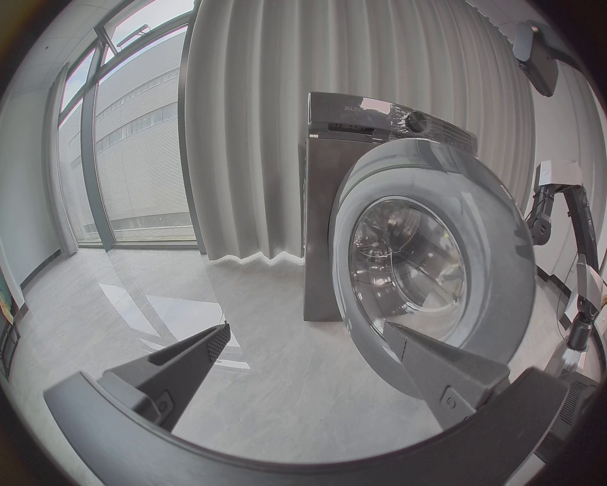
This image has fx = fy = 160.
What's the z-distance of the point at (346, 368) from the camera?
Answer: 521 mm
What's the z-distance of the point at (217, 157) from the camera?
Answer: 821 mm
What's the z-distance of the point at (202, 265) from the camera?
Answer: 1100 mm
What's the z-distance of the point at (156, 281) from the camera?
Answer: 894 mm
What's the z-distance of the point at (245, 288) from the camera?
Answer: 913 mm
What's the z-distance of the point at (193, 327) from the camera?
Answer: 643 mm
